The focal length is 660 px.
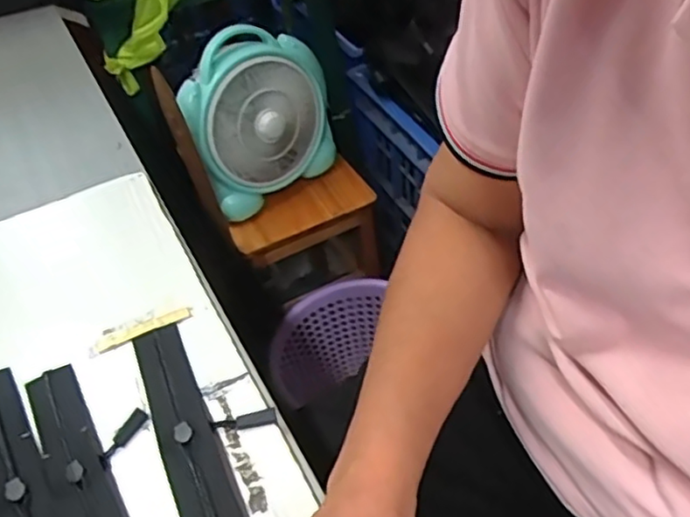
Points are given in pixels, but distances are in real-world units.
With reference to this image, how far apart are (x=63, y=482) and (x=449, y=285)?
0.245 metres

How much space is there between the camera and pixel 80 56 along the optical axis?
0.840 meters

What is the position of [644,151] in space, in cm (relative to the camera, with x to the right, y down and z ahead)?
(11.1, -4.0, 24.2)

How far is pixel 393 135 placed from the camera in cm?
109.1

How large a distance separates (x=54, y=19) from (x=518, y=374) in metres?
0.725

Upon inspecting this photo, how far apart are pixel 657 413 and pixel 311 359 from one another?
2.586ft

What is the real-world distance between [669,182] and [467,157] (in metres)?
0.138

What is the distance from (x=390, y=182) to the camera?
1197 millimetres

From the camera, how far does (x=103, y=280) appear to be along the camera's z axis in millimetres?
630

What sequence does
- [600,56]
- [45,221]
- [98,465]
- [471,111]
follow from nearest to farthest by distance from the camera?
[600,56]
[471,111]
[98,465]
[45,221]

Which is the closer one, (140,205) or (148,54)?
(140,205)

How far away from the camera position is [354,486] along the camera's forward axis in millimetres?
310

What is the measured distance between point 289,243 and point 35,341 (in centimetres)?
41.7

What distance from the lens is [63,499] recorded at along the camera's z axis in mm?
366

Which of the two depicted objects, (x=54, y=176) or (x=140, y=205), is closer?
(x=140, y=205)

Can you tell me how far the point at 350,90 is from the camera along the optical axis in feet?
3.758

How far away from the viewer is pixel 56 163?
0.893 meters

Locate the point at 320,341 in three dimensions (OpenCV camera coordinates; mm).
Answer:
(-39, 133, 1062)

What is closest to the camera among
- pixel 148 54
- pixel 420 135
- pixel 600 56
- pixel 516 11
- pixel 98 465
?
pixel 600 56

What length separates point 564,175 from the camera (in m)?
0.269

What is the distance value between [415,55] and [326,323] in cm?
43.7

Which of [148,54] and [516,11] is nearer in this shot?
[516,11]

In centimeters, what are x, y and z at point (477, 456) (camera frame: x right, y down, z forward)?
(10.8, 16.1, 53.0)
